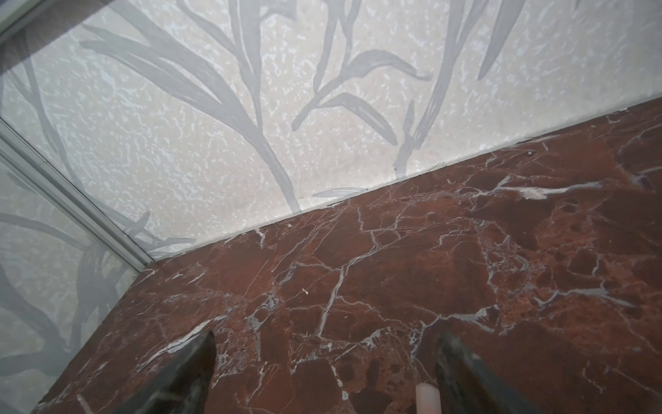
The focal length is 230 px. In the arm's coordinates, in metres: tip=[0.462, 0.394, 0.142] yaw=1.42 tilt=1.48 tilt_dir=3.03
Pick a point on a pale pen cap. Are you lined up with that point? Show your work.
Pale pen cap: pixel (428, 397)
Going straight down, the gripper lands: below the image
Gap right in the image: about 0.028 m
Gap up in the image: about 0.014 m
Image right, in the arm's axes = (cos(yaw), sin(yaw)) = (cos(1.42), sin(1.42)) = (0.150, 0.989)
Image up, in the arm's axes = (-sin(yaw), cos(yaw)) = (-0.989, 0.150)
Move = gap right * image right + gap up * image up = 0.028 * (0.150, 0.989) + 0.014 * (-0.989, 0.150) = (-0.010, 0.030) m
Target = tip + move = (0.462, 0.394) + (-0.010, 0.030) = (0.452, 0.424) m
Distance to move = sqrt((-0.010)^2 + 0.030^2) = 0.032 m
Lined up (within 0.02 m)? 0.032 >= 0.02, so no
